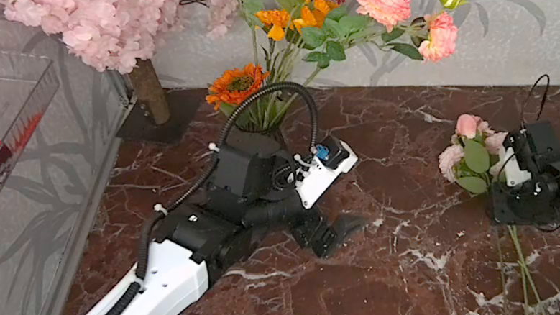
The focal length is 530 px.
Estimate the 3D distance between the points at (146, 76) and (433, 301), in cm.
70.1
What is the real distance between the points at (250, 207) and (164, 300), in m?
0.140
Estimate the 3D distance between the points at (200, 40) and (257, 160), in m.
0.664
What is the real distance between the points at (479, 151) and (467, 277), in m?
0.239
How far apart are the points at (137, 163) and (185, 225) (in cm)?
61.2
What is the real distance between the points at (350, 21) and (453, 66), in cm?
55.5
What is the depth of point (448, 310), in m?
0.900
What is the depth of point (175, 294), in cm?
50.7
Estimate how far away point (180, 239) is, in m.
0.544
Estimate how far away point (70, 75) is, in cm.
106.4
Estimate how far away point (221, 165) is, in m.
0.592
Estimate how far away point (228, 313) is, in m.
0.900
